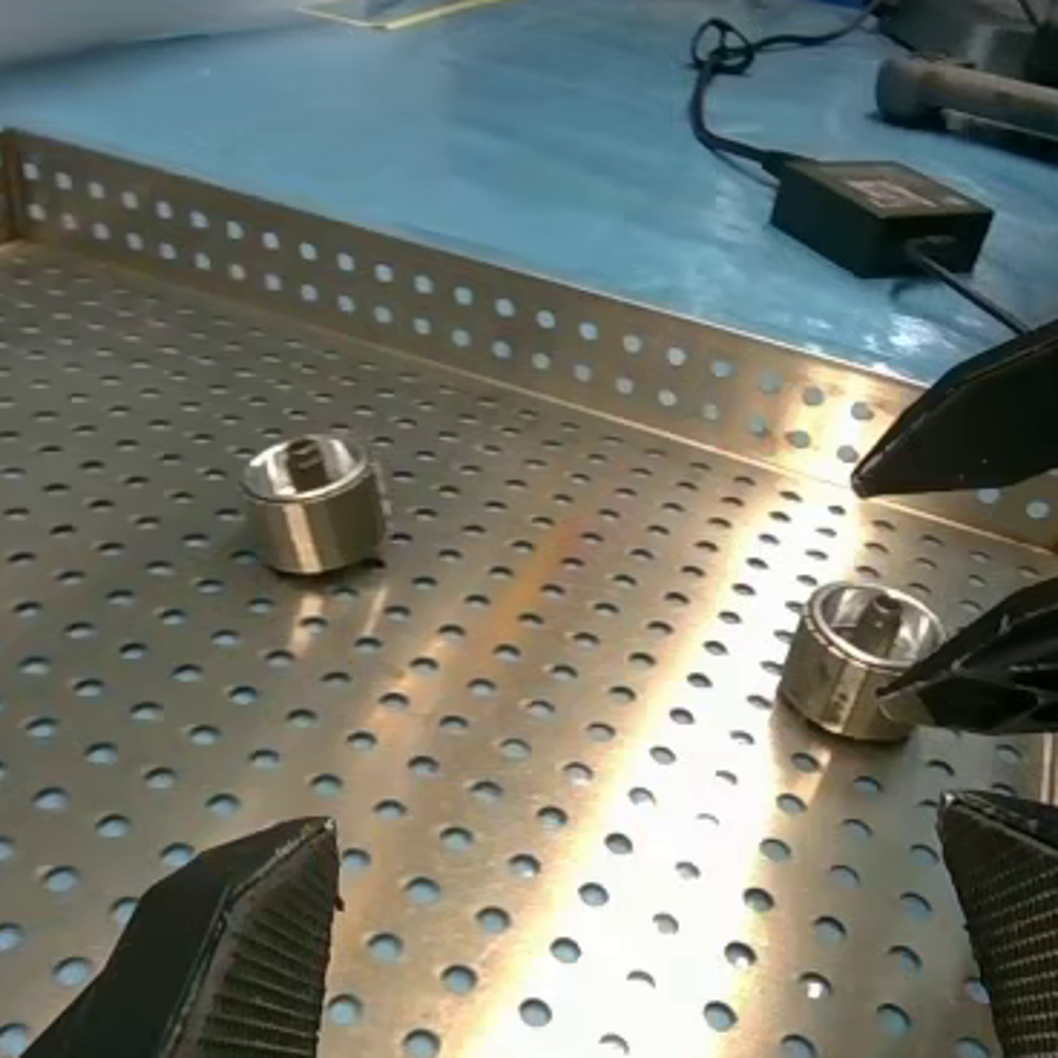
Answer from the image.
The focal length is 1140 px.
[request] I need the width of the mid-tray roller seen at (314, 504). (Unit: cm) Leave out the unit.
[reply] 3.2
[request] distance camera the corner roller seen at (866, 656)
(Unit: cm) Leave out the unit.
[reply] 24.5
